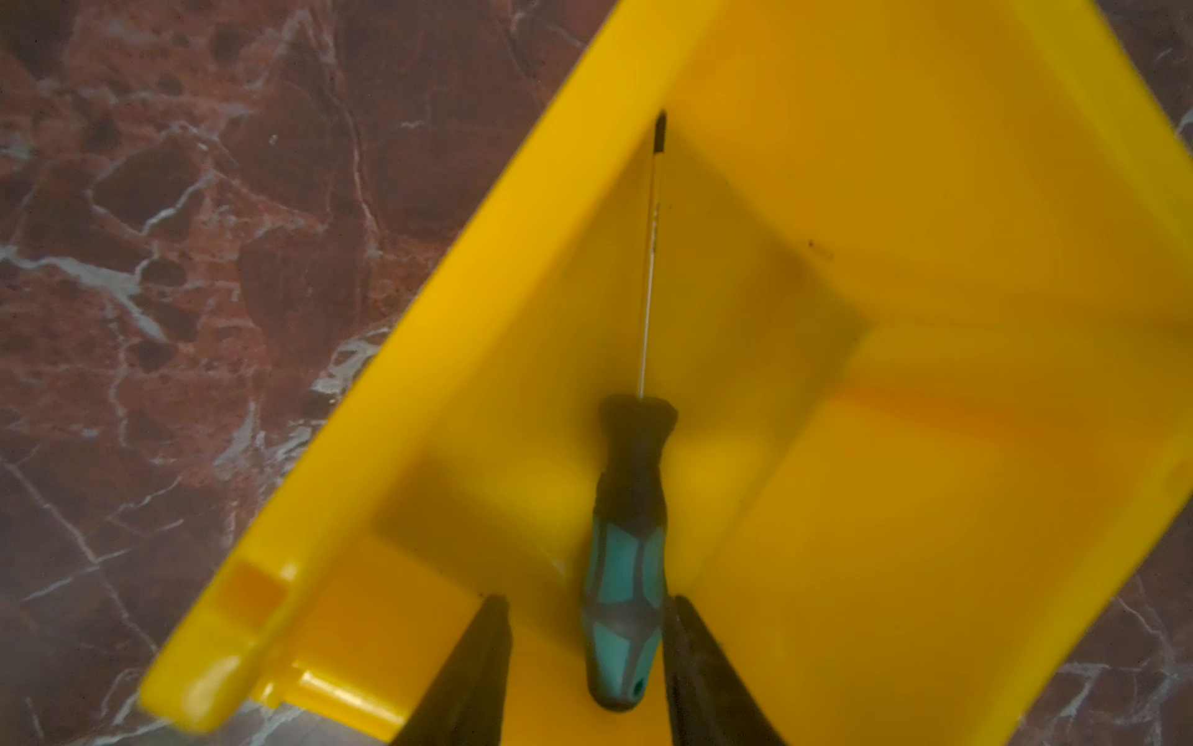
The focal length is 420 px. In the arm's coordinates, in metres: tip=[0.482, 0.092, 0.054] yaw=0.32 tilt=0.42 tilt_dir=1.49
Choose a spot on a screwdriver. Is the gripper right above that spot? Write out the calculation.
Screwdriver: at (624, 580)
Spot straight below the gripper: (567, 533)
Offset right in the image ≈ 0.012 m
Offset up in the image ≈ -0.002 m
Image right, in the arm's axes = (cos(yaw), sin(yaw)) = (cos(0.32), sin(0.32)) = (0.949, 0.315)
Image up, in the arm's axes = (-sin(yaw), cos(yaw)) = (-0.315, 0.949)
Move = offset right × image right + offset up × image up = 0.012 × (0.949, 0.315) + (-0.002) × (-0.315, 0.949) = (0.012, 0.002) m
New position = tip + move = (0.482, 0.092) + (0.012, 0.002) = (0.494, 0.094) m
Distance to move = √(0.012² + 0.002²) = 0.012 m
Lined up (within 0.02 m)? 0.012 < 0.02, so yes
